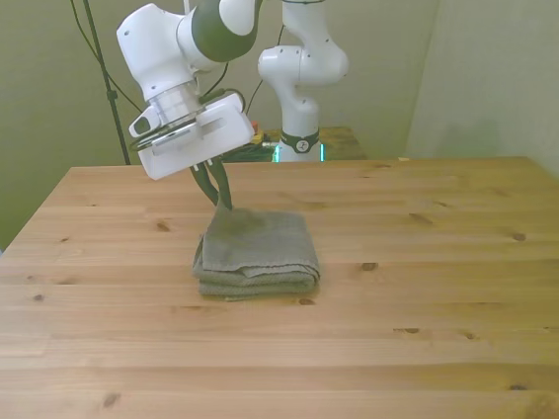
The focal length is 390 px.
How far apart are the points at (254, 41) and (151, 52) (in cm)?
15.5
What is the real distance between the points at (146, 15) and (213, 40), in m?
0.112
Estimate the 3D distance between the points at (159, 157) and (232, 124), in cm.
14.2
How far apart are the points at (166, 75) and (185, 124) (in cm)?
7.8
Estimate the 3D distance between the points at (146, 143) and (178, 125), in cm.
7.0
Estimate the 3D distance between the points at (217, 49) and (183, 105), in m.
0.098
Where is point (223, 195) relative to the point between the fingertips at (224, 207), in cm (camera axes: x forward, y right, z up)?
-2.0, -0.1, 2.1
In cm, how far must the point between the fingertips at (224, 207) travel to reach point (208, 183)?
5.4
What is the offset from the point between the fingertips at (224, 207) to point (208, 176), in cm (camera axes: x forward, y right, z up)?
-1.4, -2.7, 5.4
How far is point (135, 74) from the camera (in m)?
0.601
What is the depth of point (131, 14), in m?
0.575
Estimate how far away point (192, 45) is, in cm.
59.8
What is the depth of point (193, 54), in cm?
61.2
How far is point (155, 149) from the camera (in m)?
0.660
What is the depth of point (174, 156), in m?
0.655
